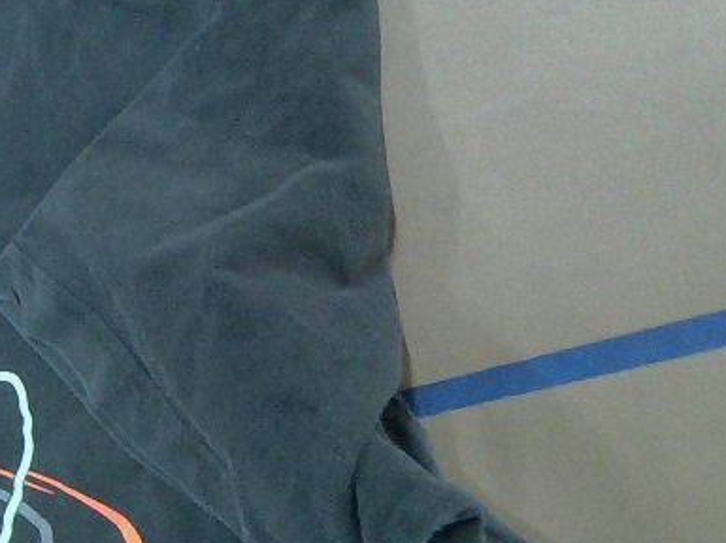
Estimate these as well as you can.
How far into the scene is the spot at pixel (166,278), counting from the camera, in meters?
0.271 meters
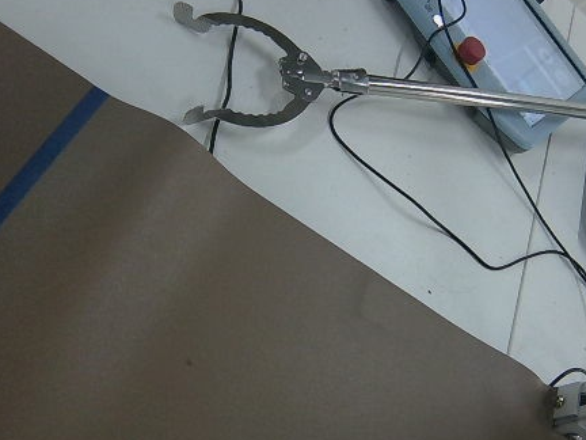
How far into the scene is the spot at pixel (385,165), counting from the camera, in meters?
0.612 meters
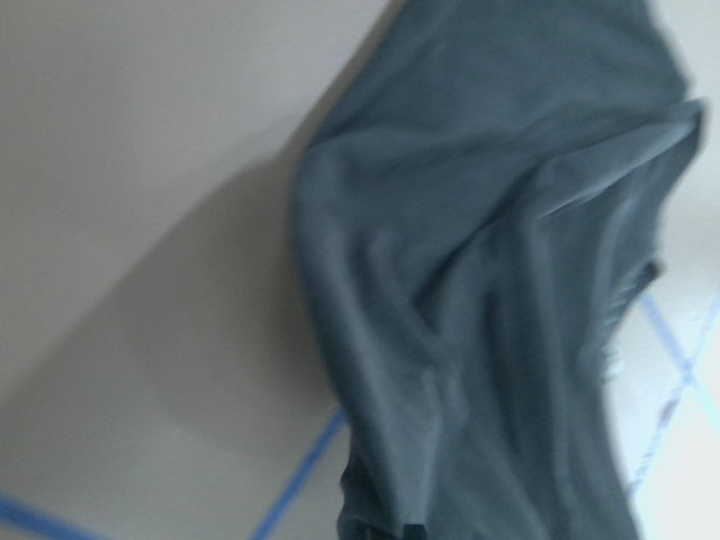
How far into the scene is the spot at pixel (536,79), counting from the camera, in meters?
0.368 meters
